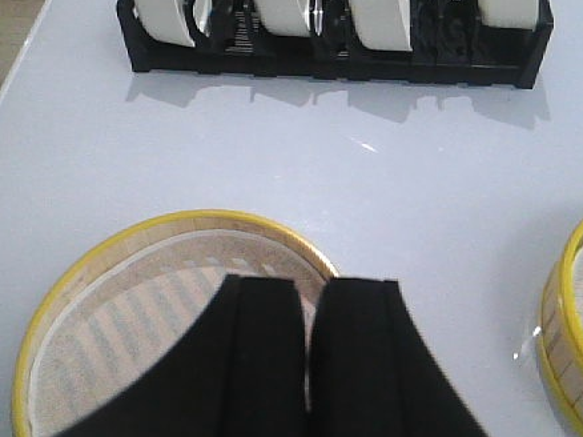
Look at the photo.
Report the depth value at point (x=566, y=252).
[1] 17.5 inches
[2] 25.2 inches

1

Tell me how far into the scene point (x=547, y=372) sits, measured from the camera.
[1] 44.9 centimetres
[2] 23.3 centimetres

1

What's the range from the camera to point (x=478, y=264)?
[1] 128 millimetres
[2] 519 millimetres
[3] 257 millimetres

2

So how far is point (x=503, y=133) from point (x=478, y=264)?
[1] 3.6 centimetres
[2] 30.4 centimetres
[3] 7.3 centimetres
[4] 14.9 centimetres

4

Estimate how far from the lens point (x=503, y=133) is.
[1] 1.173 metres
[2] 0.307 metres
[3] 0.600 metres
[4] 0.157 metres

3

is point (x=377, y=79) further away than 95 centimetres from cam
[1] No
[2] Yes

1

